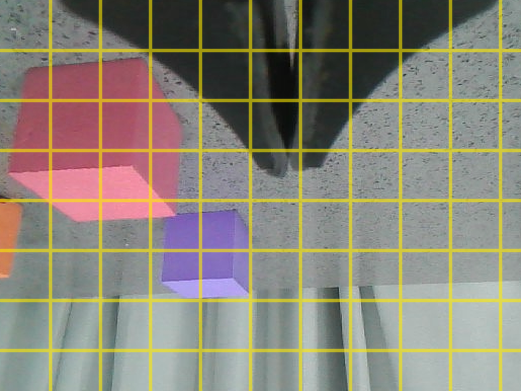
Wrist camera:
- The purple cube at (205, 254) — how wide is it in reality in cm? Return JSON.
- {"answer_cm": 7.7}
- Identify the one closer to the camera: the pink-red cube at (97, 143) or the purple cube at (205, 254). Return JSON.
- {"answer": "pink-red cube"}
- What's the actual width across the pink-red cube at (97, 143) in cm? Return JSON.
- {"answer_cm": 8.7}
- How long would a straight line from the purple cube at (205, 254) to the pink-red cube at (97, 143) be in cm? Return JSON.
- {"answer_cm": 18.4}
